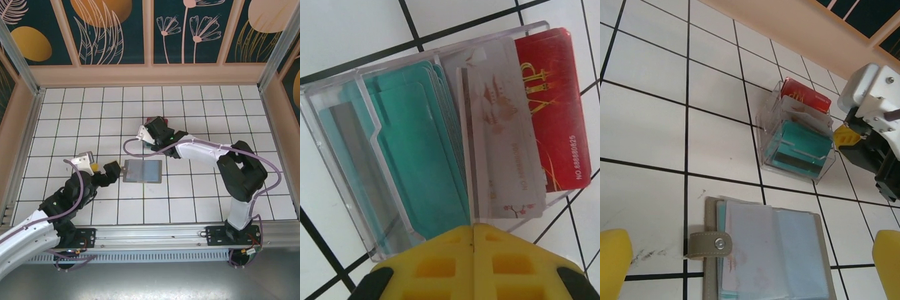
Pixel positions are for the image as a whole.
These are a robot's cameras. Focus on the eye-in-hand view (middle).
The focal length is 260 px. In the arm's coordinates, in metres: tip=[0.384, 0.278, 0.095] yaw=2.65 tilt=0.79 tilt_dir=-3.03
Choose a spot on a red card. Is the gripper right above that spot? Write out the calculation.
Red card: at (554, 106)
Where the gripper would land: (418, 213)
Offset right in the image ≈ 0.067 m
Offset up in the image ≈ 0.051 m
Image right, in the arm's axes = (cos(yaw), sin(yaw)) = (cos(2.65), sin(2.65)) = (-0.882, 0.472)
Image up, in the arm's axes = (-sin(yaw), cos(yaw)) = (-0.472, -0.882)
Move = offset right × image right + offset up × image up = 0.067 × (-0.882, 0.472) + 0.051 × (-0.472, -0.882) = (-0.083, -0.013) m
Goal = tip + move = (0.384, 0.278) + (-0.083, -0.013) = (0.301, 0.265) m
Length of the move = √((-0.083)² + (-0.013)²) = 0.084 m
Lined up (within 0.02 m)? 0.084 ≥ 0.02, so no
